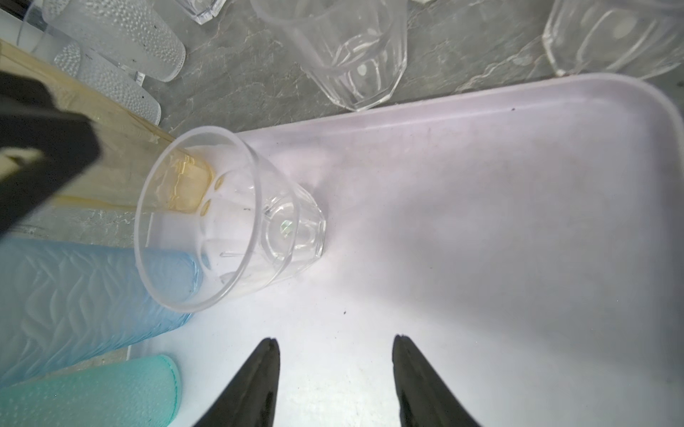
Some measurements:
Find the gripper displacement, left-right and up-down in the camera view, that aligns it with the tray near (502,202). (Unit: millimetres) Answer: 103 to the right, 28 up
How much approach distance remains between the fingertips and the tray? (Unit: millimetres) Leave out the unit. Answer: 68
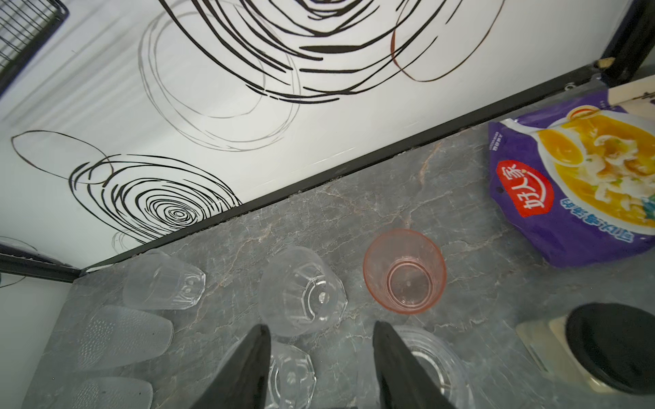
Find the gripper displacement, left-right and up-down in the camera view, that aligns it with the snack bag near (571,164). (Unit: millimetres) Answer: 278 to the right, 11 up
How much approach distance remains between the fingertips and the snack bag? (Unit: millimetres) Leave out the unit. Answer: 176
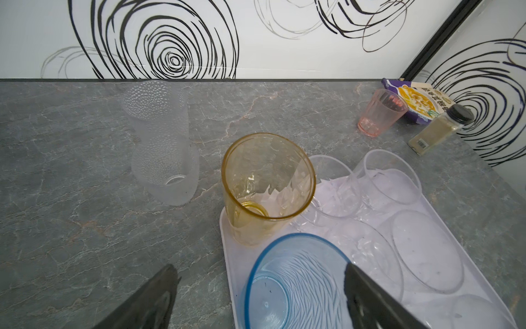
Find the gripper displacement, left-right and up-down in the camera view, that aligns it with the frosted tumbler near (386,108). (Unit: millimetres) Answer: 259 to the right, 19 up
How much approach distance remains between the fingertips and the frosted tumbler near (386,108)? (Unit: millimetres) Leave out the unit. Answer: 320
